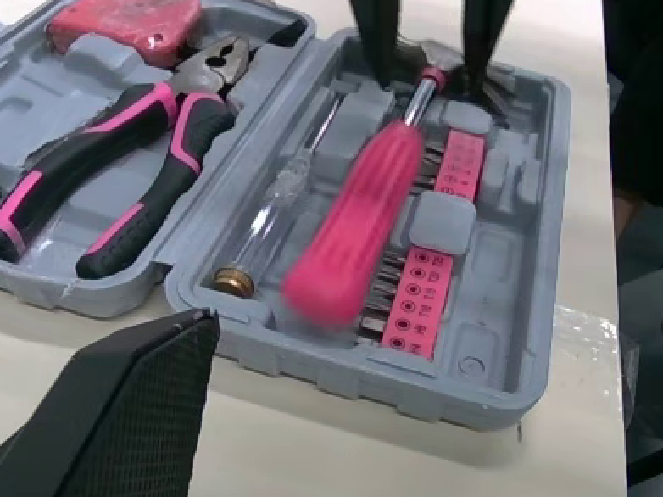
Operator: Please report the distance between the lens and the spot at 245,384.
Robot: ~21.2 cm
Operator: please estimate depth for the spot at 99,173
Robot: ~26.5 cm
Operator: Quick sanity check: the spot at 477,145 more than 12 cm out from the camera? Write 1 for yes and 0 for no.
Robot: 1
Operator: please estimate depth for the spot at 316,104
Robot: ~29.7 cm
